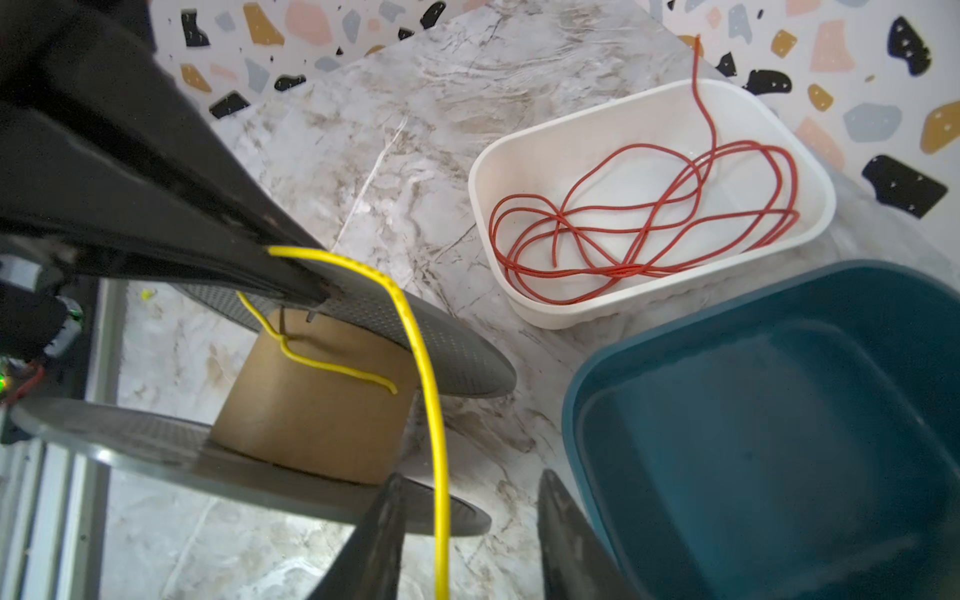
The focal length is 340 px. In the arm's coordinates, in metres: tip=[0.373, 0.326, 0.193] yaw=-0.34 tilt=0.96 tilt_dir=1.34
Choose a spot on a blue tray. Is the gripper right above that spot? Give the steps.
Blue tray: pixel (761, 430)
Spot straight below the gripper: (468, 489)
Gap right in the picture ≈ 0.180 m
Gap up in the picture ≈ 0.032 m
Picture right, in the arm's axes = (cos(yaw), sin(yaw)) = (cos(-0.34), sin(-0.34)) = (0.943, -0.333)
Picture up, in the arm's axes = (-sin(yaw), cos(yaw)) = (0.333, 0.943)
Move = gap right * picture right + gap up * picture up = 0.180 * (0.943, -0.333) + 0.032 * (0.333, 0.943) = (0.180, -0.030) m
Target = tip + move = (0.373, 0.326) + (0.180, -0.030) = (0.553, 0.296) m
Length of the move = sqrt(0.180^2 + (-0.030)^2) = 0.182 m
Lined up (within 0.02 m)? 0.182 >= 0.02, so no
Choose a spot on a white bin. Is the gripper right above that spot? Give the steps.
White bin: pixel (535, 161)
Spot straight below the gripper: (468, 489)
Gap right in the picture ≈ 0.044 m
Gap up in the picture ≈ 0.251 m
Picture right, in the arm's axes = (cos(yaw), sin(yaw)) = (cos(-0.34), sin(-0.34)) = (0.943, -0.333)
Picture up, in the arm's axes = (-sin(yaw), cos(yaw)) = (0.333, 0.943)
Move = gap right * picture right + gap up * picture up = 0.044 * (0.943, -0.333) + 0.251 * (0.333, 0.943) = (0.125, 0.222) m
Target = tip + move = (0.373, 0.326) + (0.125, 0.222) = (0.498, 0.548) m
Length of the move = sqrt(0.125^2 + 0.222^2) = 0.255 m
Lined up (within 0.02 m)? 0.255 >= 0.02, so no
